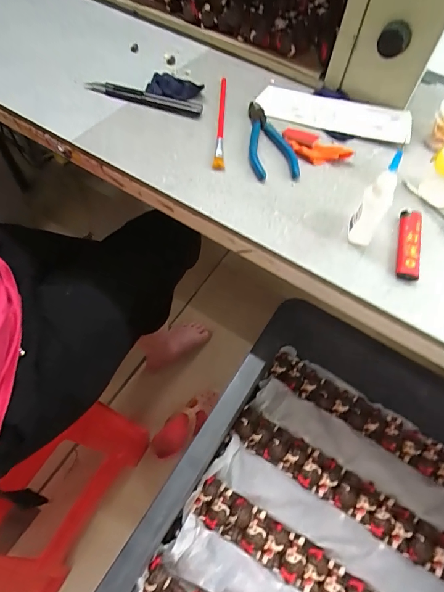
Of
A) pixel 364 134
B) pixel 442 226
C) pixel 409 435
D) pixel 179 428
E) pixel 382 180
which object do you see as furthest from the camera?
pixel 179 428

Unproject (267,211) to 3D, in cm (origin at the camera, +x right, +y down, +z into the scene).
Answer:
(4.3, -8.0, 35.4)

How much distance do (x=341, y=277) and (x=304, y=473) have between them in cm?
25.3

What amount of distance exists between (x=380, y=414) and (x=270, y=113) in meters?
0.397

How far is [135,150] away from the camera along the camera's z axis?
1.277 feet

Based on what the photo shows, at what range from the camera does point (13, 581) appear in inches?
24.20

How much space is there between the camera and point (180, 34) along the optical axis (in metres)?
0.516

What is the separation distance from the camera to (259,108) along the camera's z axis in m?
0.427

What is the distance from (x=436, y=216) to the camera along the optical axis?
1.195 ft

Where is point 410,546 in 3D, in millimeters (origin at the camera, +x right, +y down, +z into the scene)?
(205, 272, 403)

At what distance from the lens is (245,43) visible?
18.97 inches

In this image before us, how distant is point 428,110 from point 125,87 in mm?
418

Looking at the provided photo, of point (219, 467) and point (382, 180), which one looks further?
point (219, 467)

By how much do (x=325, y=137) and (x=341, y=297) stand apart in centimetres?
19.5

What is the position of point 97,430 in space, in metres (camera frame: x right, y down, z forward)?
(-0.224, 0.241, 0.667)

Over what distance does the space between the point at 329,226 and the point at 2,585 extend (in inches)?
28.90

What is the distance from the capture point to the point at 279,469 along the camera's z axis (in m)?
0.437

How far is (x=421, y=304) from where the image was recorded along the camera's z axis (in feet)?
1.023

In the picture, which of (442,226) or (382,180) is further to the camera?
(442,226)

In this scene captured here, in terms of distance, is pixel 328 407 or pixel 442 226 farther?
pixel 328 407

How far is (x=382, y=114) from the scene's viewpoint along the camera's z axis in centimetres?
42.7

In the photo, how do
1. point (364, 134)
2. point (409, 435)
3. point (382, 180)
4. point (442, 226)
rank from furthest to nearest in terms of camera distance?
point (409, 435) → point (364, 134) → point (442, 226) → point (382, 180)

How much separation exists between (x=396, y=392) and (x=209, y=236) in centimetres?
29.4
